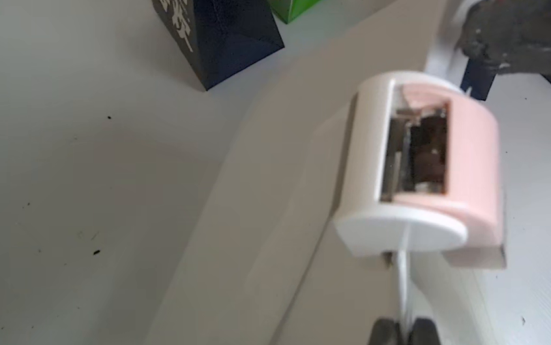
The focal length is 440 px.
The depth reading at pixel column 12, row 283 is 43.4 cm.
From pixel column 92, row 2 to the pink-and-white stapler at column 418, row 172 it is 52.6 cm.
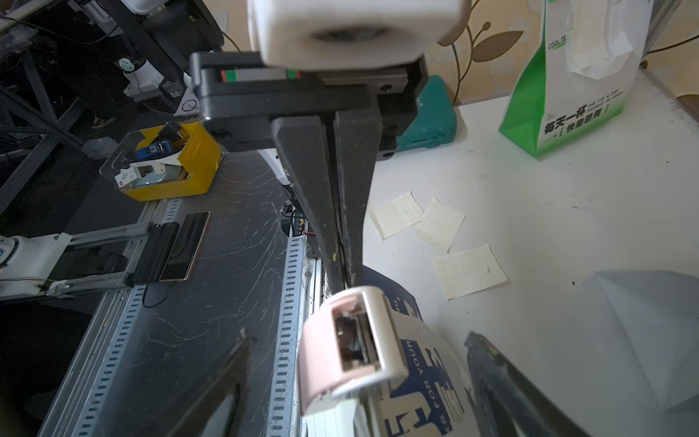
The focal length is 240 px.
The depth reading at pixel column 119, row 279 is 58.3 cm.
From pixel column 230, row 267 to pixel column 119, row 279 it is 28.5 cm.
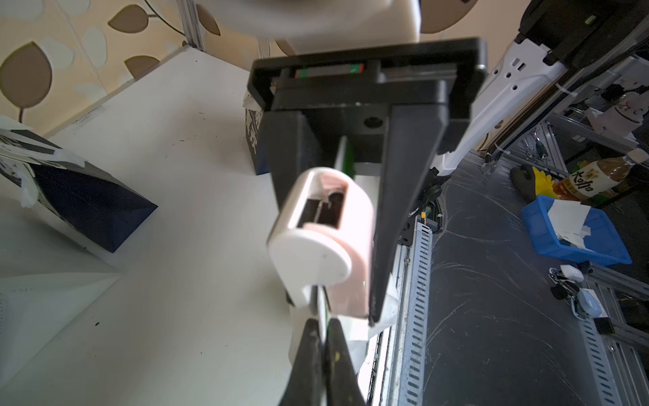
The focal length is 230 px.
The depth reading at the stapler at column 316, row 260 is 8.0 cm.
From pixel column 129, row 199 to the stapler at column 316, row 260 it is 42.5 cm.
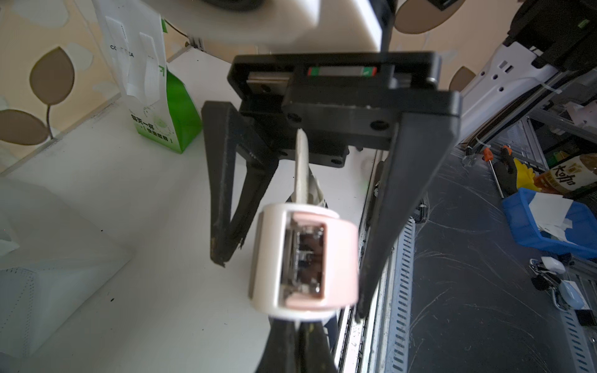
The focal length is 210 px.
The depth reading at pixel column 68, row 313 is 32.1 cm.
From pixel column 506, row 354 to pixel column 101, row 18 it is 90.4 cm.
